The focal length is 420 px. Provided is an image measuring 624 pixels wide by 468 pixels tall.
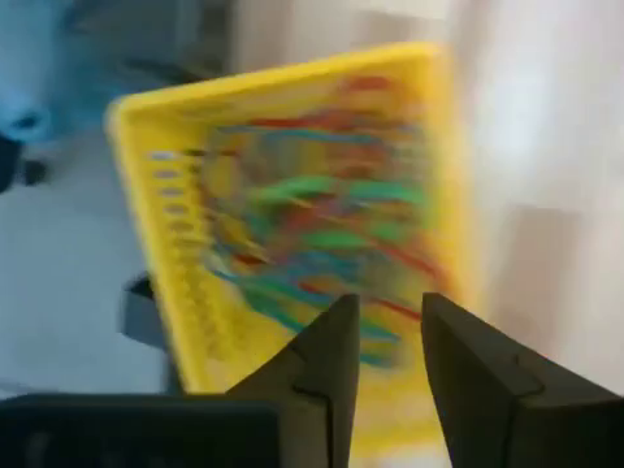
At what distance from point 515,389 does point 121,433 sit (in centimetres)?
5.0

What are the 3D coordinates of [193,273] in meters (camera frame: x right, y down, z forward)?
(-0.048, 0.016, 0.175)

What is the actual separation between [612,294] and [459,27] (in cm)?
15.0

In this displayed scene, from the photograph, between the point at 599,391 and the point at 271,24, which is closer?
the point at 599,391

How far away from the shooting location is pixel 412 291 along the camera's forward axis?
0.188 metres

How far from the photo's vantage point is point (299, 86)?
14.3 cm

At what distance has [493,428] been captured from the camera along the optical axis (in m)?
0.063

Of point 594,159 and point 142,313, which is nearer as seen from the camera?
point 594,159

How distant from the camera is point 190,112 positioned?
6.04 inches

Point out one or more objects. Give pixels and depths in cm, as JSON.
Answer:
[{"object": "yellow bin", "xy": [181, 260], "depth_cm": 16.8}]

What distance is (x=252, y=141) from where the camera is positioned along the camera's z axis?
178 mm

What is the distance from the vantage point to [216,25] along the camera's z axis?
171mm

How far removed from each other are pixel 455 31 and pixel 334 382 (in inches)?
6.79

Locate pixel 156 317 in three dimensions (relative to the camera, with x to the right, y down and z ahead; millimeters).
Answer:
(-78, 42, 221)

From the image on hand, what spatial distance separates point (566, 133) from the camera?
0.184 meters

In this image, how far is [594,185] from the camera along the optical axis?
0.187m

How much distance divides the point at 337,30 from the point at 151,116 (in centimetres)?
9.0

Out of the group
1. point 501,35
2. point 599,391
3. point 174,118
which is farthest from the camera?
point 501,35
